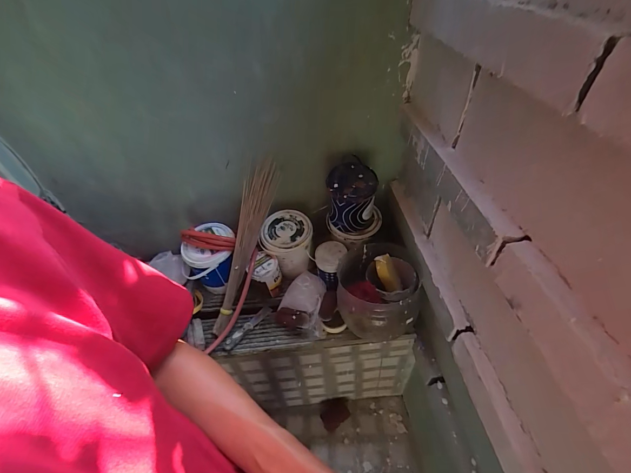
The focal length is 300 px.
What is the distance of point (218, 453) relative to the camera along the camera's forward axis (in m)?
0.31

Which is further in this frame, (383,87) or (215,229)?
(215,229)

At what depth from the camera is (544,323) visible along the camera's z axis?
0.42 meters

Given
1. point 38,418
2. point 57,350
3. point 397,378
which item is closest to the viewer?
point 38,418

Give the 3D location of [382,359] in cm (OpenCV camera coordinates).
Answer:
(22.9, 42.4, 105.9)

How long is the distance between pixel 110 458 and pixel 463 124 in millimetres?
732

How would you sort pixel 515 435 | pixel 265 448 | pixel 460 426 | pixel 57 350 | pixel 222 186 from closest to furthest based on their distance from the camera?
pixel 57 350
pixel 265 448
pixel 515 435
pixel 460 426
pixel 222 186

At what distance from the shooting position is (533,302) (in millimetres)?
442

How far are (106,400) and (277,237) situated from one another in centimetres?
83.0

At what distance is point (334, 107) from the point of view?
1027 millimetres

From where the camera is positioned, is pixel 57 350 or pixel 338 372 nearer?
pixel 57 350

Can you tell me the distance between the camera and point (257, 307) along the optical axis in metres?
1.06

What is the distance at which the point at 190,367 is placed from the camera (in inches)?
13.50

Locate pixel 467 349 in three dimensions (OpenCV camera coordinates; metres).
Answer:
(0.323, 0.241, 0.656)

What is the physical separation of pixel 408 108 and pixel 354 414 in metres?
1.19

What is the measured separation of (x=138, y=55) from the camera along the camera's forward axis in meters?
0.79

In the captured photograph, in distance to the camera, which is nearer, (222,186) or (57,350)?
(57,350)

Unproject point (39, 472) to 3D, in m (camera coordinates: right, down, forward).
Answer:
(-0.128, 0.109, 0.140)

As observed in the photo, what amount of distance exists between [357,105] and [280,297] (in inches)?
27.75

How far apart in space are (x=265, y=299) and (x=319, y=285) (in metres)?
0.21

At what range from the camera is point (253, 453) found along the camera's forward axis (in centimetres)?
30.0

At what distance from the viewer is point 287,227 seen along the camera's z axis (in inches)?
40.84

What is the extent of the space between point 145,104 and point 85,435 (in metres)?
0.94
